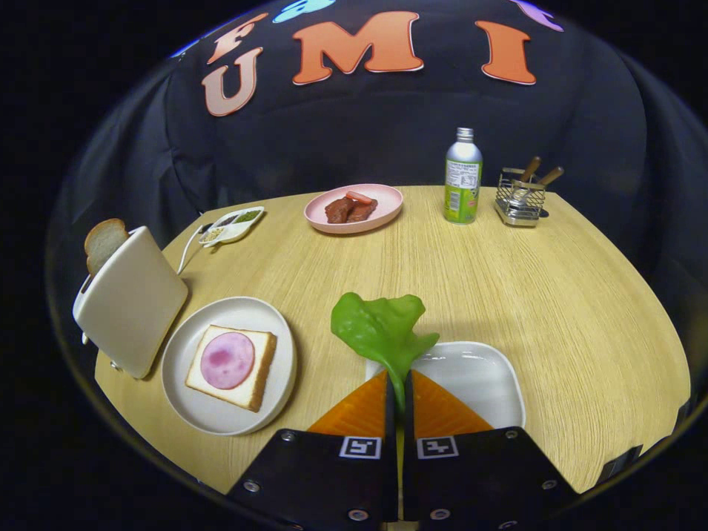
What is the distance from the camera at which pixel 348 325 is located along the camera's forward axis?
6.28 inches

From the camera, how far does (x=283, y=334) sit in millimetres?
261

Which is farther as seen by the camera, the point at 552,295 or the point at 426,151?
the point at 426,151

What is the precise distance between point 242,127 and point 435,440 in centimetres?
99.1

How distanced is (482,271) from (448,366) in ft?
0.585

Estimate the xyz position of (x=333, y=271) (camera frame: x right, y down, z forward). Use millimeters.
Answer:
(-31, 11, 370)

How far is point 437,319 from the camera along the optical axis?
26.2 cm

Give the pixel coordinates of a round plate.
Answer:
[283,384]

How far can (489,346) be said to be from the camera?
7.71 inches

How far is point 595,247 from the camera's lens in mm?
294

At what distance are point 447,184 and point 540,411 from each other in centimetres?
42.3

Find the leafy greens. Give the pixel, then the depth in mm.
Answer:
[380, 328], 154 mm

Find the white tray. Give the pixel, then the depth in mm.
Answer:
[483, 376], 182 mm

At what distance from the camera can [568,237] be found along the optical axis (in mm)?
336

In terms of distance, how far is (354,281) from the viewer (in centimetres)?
34.4

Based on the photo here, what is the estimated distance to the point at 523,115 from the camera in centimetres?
42.9

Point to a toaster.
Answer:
(130, 299)

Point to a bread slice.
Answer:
[104,242]

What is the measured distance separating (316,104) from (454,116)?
1.317ft

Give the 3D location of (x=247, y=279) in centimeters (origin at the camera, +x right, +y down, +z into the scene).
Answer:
(-18.3, 2.6, 38.9)

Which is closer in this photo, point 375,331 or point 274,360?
point 375,331

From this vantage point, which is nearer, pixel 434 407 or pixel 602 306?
pixel 434 407
